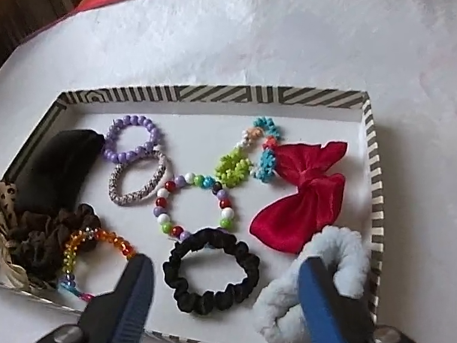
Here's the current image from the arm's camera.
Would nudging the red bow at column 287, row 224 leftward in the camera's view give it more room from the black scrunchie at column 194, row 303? no
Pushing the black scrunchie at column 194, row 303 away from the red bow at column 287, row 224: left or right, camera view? left
